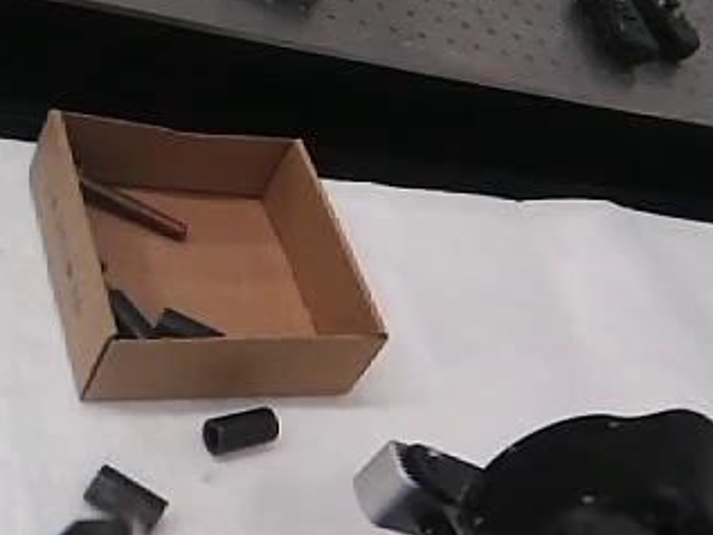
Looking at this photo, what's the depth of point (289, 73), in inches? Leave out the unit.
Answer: 28.2
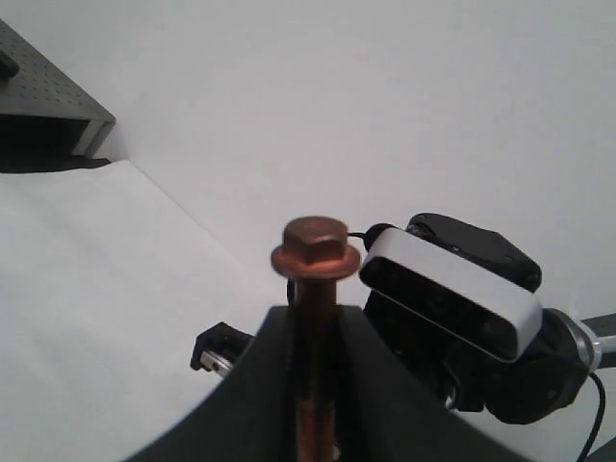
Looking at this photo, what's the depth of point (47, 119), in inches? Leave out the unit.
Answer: 26.5
